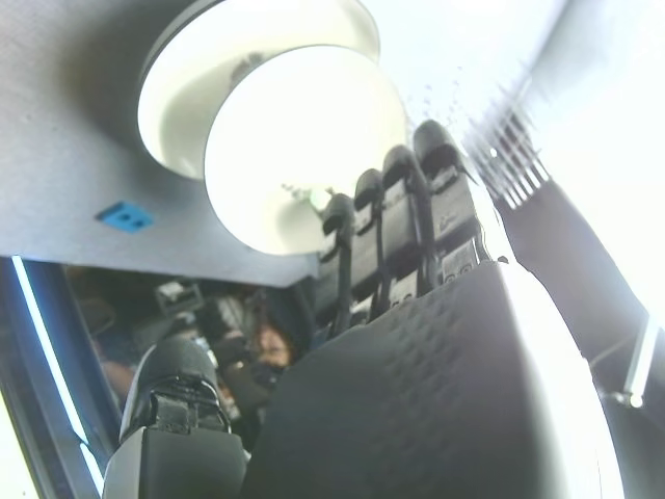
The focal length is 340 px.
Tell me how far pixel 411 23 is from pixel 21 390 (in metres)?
0.60

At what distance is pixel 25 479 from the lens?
0.38 metres

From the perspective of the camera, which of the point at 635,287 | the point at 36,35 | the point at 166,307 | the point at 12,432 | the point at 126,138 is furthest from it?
the point at 166,307

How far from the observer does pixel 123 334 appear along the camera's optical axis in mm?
1247

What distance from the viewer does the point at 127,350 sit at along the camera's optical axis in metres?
1.24

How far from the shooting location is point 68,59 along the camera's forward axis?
0.578 ft

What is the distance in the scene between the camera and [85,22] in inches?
6.50

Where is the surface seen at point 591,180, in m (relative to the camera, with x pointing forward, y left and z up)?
(0.523, -0.362, 0.131)

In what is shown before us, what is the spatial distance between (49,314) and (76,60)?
47.7 cm

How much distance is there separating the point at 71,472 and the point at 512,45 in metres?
0.76

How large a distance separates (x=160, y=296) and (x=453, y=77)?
1.42 metres

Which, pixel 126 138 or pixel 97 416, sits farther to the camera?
pixel 97 416

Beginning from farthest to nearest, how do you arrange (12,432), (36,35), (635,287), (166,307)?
1. (166,307)
2. (635,287)
3. (12,432)
4. (36,35)

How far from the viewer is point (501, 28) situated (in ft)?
1.18

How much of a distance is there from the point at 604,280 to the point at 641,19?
1.485ft

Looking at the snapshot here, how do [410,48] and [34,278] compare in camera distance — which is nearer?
[410,48]

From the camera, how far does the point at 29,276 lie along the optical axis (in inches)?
19.51

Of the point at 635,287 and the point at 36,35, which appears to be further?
the point at 635,287

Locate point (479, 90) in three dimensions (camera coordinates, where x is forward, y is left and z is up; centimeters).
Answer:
(46.3, -16.7, 23.7)

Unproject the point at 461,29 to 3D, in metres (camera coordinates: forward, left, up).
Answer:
(0.329, -0.103, 0.229)

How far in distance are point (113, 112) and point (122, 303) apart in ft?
4.37

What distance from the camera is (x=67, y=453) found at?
16.88 inches

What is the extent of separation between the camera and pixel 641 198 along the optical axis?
0.47 m
